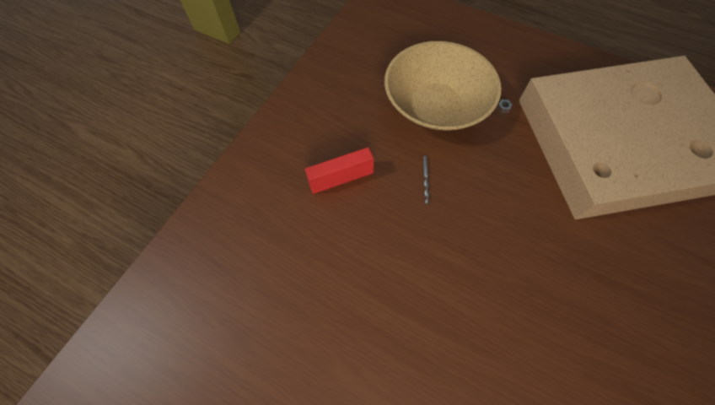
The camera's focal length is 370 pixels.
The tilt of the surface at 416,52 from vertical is 34 degrees.
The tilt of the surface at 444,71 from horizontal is 45 degrees.
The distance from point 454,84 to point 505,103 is 0.075 metres.
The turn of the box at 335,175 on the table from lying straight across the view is 21 degrees.
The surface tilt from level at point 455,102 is 0 degrees.
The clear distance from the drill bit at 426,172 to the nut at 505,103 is 0.131 metres.
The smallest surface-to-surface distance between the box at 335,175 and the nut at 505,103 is 0.202 metres.
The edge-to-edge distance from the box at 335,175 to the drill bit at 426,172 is 0.065 metres.
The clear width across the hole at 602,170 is 0.021 metres.
